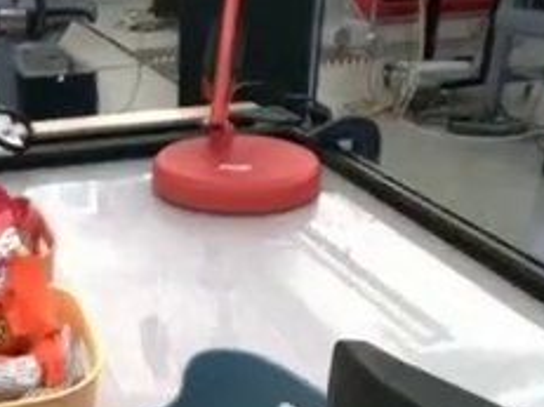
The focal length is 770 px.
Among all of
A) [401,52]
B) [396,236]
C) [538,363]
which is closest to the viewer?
[538,363]

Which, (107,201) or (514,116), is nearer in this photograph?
(107,201)

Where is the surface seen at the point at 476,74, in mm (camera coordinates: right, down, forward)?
(1011, -658, 4394)

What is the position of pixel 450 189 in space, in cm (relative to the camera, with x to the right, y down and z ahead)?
(66.0, -4.7, 322.3)

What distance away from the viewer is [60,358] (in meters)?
0.334

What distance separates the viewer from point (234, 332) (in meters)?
0.466

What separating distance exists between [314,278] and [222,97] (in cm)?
21.2

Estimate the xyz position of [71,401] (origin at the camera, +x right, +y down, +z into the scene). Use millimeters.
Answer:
(-78, 79, 294)

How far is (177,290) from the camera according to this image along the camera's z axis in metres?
0.514

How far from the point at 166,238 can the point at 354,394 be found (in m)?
0.501

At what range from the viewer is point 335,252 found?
23.09 inches

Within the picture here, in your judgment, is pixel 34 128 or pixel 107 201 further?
pixel 34 128

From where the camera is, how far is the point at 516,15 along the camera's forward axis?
393.8 centimetres

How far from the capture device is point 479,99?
14.086 feet

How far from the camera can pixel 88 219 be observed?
24.55 inches

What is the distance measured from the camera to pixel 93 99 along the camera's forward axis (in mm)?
2409

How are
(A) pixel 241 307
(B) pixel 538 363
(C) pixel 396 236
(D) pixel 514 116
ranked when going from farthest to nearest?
(D) pixel 514 116
(C) pixel 396 236
(A) pixel 241 307
(B) pixel 538 363

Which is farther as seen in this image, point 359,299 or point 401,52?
point 401,52

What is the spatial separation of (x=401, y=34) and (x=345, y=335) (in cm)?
494.8

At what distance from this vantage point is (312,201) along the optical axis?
0.682 meters

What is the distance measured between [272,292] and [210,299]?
0.042m

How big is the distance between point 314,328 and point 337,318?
21 millimetres

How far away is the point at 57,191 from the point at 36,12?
178 millimetres
